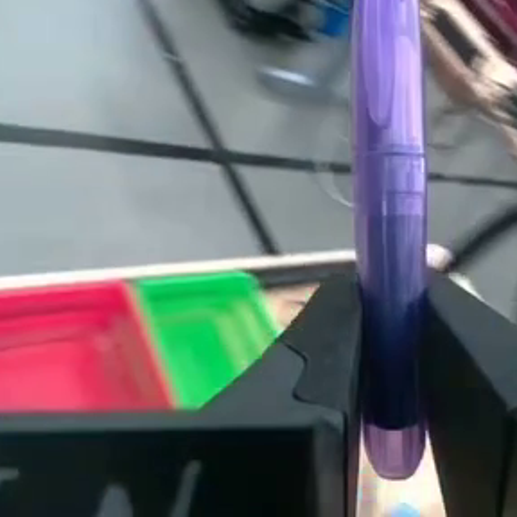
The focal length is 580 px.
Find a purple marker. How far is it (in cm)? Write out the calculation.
Location: (388, 26)
Opposite edges: (356, 214), (426, 214)
Size in pixels = 426 - 356 = 70 px
Actual size ~ 1.1 cm
Distance from the camera = focal length * actual size / size in pixels = 580 * 1.1 / 70 = 9.1 cm
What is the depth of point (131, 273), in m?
0.50
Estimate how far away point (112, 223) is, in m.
1.68
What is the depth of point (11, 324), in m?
0.38
